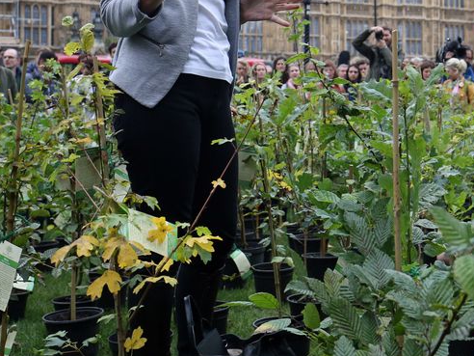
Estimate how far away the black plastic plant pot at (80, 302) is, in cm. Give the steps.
Endpoints: (53, 309), (100, 305)
True size ≈ 22.4 cm
Size in the image = √((100 - 53)² + (309 - 305)²) = 47 px
Focal length ≈ 770 px
Depth = focal length · true size / size in the image = 770 · 22.4 / 47 = 367.0 cm
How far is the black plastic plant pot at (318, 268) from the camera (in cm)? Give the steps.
Endpoints: (303, 258), (337, 258)
True size ≈ 17.4 cm
Size in the image = 337 - 303 = 34 px
Depth = focal length · true size / size in the image = 770 · 17.4 / 34 = 394.1 cm
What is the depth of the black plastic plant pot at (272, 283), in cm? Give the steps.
Endpoints: (252, 276), (292, 276)
True size ≈ 21.1 cm
Size in the image = 292 - 252 = 40 px
Depth = focal length · true size / size in the image = 770 · 21.1 / 40 = 406.2 cm
